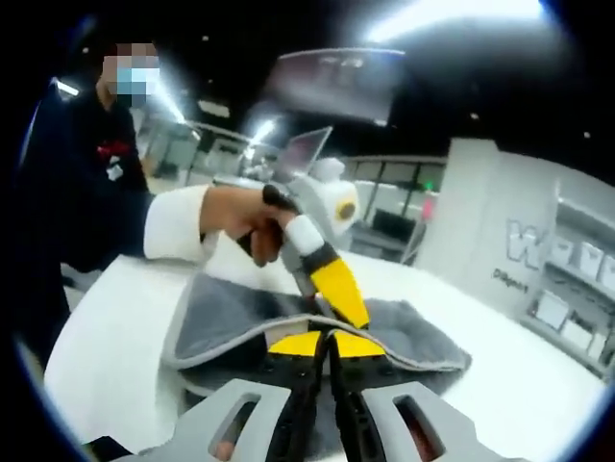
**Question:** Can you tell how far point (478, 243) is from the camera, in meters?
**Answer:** Maybe 1.967 m.

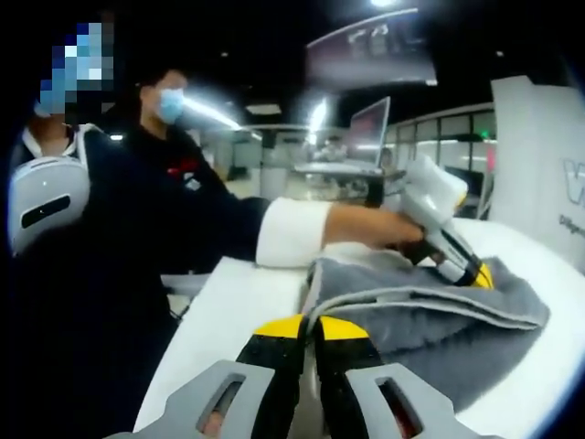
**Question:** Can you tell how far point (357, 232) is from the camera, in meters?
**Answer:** Maybe 0.251 m.

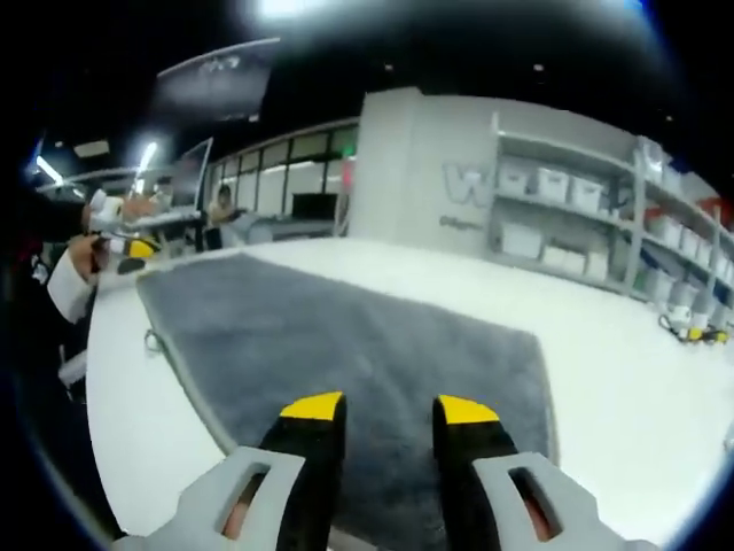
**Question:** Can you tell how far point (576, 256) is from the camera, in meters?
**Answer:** Maybe 1.766 m.

